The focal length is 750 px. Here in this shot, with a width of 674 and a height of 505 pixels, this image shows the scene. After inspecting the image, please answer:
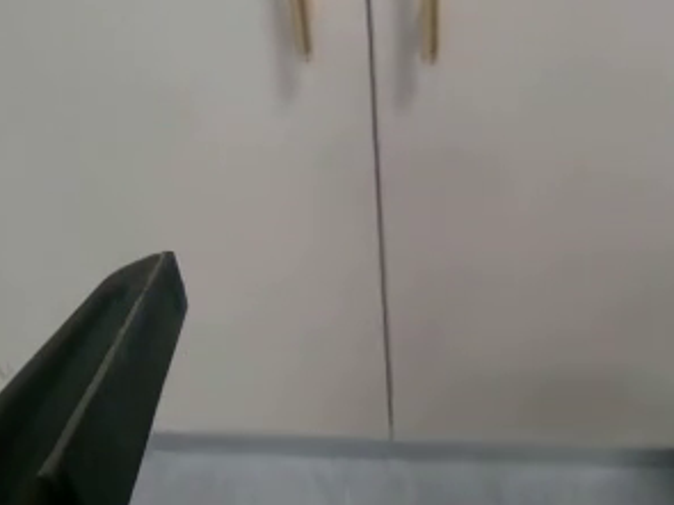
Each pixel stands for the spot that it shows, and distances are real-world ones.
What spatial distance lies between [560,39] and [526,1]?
35 millimetres

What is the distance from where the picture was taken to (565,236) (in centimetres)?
57.4

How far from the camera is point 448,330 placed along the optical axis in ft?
2.134

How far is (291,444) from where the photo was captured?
0.847 m

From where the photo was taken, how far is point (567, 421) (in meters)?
0.719

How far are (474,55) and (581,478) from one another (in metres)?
0.535

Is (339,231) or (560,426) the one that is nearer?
(339,231)

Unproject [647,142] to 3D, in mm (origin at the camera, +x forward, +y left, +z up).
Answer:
(514, -223, 79)

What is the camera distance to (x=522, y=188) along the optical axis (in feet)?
1.799

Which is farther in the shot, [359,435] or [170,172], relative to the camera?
[359,435]

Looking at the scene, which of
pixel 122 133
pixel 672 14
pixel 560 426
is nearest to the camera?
pixel 672 14

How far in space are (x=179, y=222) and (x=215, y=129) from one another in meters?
0.095

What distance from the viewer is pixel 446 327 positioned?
0.651 m

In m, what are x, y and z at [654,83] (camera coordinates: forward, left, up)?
(0.485, -0.214, 0.114)

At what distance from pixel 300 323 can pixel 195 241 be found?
12.0 centimetres

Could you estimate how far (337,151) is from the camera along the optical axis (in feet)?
1.787

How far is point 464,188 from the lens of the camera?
21.79 inches

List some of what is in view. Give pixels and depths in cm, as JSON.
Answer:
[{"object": "cabinet doors", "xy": [592, 115], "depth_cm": 50.5}]
